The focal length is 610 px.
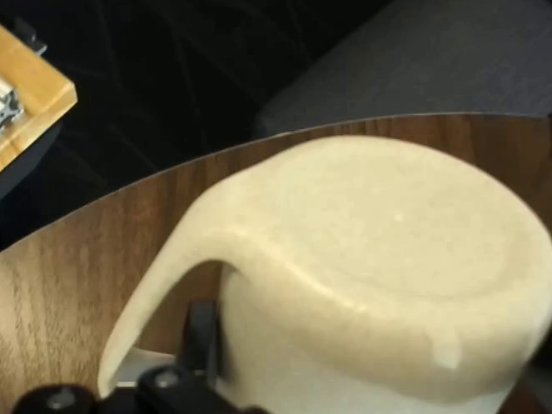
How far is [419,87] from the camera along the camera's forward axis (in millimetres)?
1082

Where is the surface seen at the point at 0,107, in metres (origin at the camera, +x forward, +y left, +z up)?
(0.482, 0.218, 0.078)

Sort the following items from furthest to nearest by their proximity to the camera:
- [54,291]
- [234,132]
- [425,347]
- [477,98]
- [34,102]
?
[234,132] > [477,98] > [34,102] > [54,291] > [425,347]

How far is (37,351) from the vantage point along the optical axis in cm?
22.1

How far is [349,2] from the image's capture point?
64.67 inches

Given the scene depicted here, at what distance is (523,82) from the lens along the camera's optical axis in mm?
1114

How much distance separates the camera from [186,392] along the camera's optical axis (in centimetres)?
11.0

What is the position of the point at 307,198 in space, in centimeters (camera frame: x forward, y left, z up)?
(12.9, -0.7, 0.2)

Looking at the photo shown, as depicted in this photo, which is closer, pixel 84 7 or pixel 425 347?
pixel 425 347

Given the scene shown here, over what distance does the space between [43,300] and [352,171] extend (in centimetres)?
14.5

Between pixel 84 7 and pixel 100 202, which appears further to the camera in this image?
pixel 84 7

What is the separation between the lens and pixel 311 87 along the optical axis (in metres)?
1.07

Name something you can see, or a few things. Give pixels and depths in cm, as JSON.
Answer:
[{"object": "handle", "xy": [163, 274], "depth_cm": 13.6}]

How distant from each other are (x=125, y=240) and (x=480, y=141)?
0.568 feet

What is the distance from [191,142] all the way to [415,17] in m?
0.56

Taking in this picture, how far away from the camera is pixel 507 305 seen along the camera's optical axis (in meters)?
0.12

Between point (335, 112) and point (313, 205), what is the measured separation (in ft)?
3.03

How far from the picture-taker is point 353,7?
5.383ft
